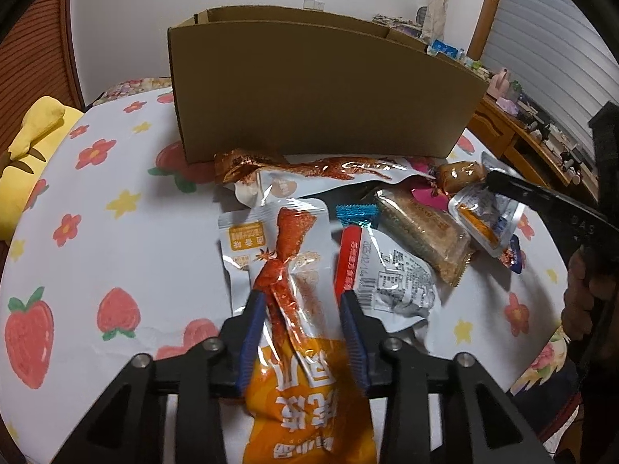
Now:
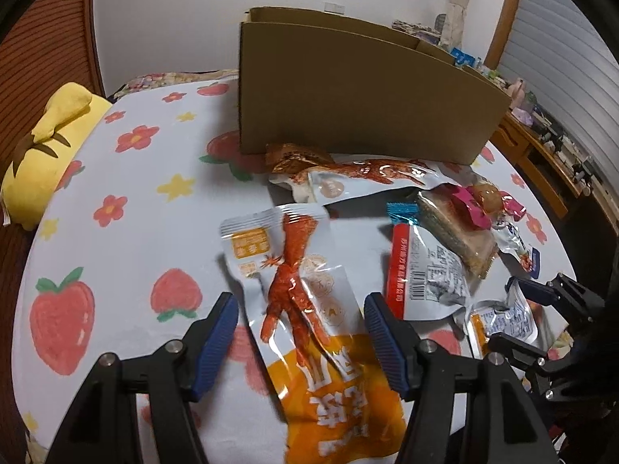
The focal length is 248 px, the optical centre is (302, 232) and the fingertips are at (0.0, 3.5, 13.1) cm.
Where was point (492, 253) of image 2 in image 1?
[465, 255]
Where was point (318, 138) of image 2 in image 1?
[273, 140]
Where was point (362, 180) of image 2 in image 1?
[319, 178]
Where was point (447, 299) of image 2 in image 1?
[406, 309]
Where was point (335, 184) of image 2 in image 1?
[287, 183]
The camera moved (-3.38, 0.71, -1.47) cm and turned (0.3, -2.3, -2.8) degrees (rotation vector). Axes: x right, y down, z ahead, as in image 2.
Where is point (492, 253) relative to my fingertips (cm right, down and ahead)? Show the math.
Match in image 1: (465, 255)
Lens distortion: too large to triangulate
Depth ~ 17.0 cm
Right of the camera ~ 16.7 cm
Down from the camera ~ 1.8 cm
From the fingertips = (right, down, depth) - fingertips = (16.7, 1.8, 17.0) - (0.0, 3.5, 13.1) = (16.7, -1.7, 3.9) cm
If I closed now, would that point be between the fingertips? no
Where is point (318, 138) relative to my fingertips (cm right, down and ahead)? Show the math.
Match in image 1: (273, 140)
Lens distortion: too large to triangulate
Depth ~ 21.5 cm
Right of the camera ~ 1.5 cm
Down from the camera ~ -8.6 cm
From the fingertips = (right, down, depth) - fingertips = (1.5, -8.6, 21.5) - (0.0, 3.5, 13.1) = (1.5, -12.1, 8.4) cm
If I closed now, would that point be between the fingertips? no
